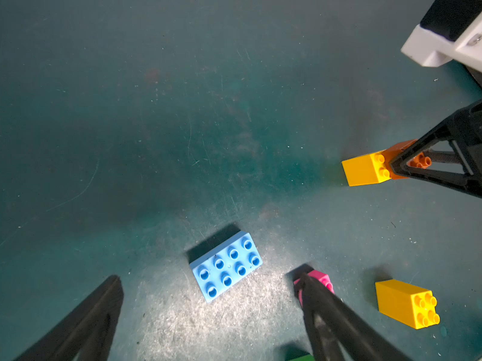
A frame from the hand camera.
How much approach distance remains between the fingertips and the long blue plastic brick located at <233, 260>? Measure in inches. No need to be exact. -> 3 inches
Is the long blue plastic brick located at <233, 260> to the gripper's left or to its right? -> right
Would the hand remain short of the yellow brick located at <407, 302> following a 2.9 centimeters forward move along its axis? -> yep
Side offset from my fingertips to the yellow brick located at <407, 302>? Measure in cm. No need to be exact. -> right: 21 centimeters
